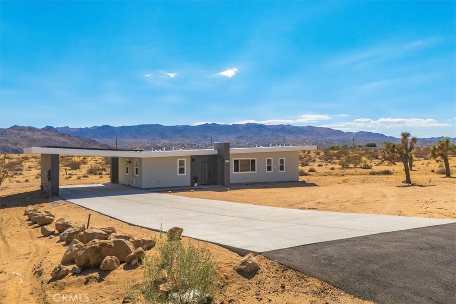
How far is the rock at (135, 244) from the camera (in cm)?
892.2
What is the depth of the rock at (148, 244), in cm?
921.1
